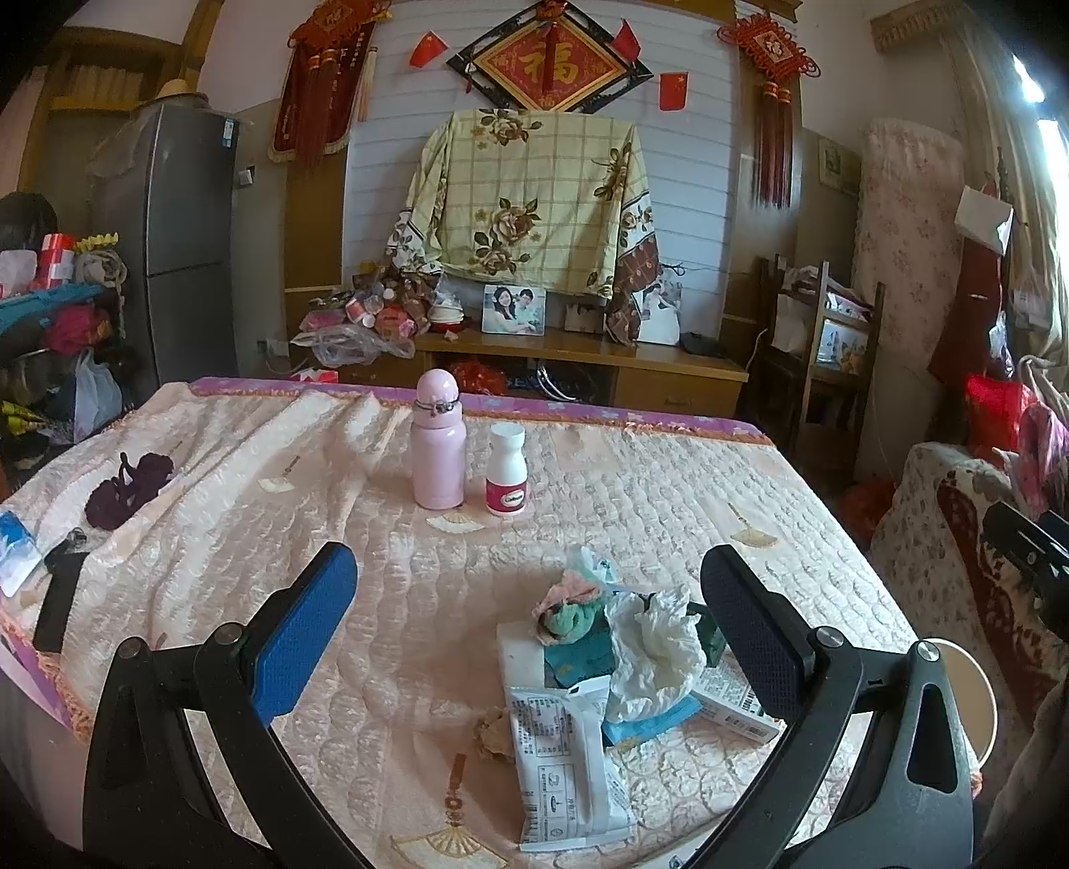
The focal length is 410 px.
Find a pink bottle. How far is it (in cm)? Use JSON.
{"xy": [439, 436], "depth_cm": 45.9}
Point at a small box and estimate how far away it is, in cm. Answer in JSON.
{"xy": [725, 695], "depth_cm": 24.8}
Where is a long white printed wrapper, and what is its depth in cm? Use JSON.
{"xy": [547, 728], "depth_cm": 21.1}
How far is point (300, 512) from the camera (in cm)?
46.0
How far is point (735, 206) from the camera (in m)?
1.477
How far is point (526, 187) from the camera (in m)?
1.414
